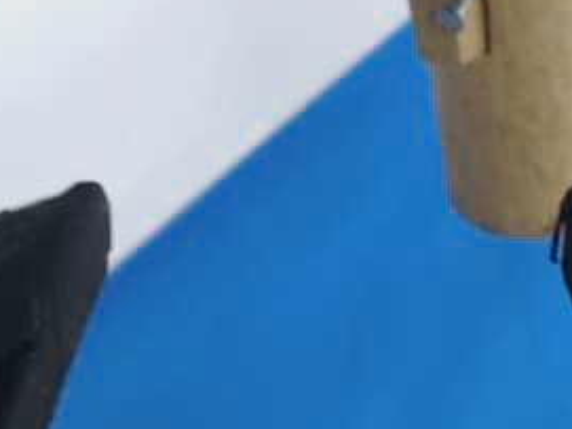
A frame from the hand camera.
What's the distance from my viewpoint to point (15, 157)? -> 34.7 cm
Estimate how far point (421, 208) lies from point (216, 275) in the physical scene. -> 11.6 cm
I want to know how far point (421, 208) is from the camera. -> 49.9 cm
